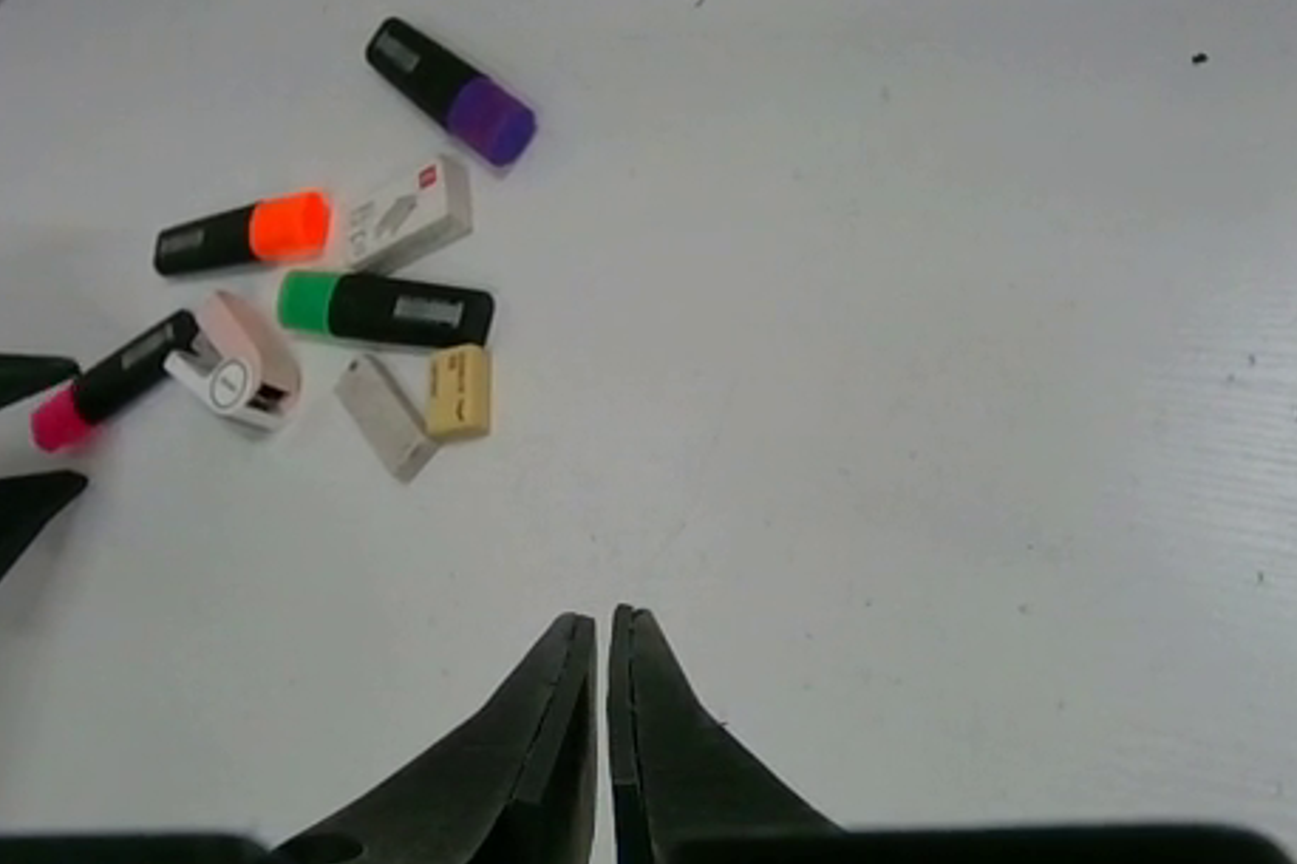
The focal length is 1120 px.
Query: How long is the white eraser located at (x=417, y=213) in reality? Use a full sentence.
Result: The true length of the white eraser located at (x=417, y=213), not its pixel size, is 58 millimeters.
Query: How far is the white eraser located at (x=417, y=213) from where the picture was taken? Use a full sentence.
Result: Seen from the camera, the white eraser located at (x=417, y=213) lies at a depth of 441 millimeters.
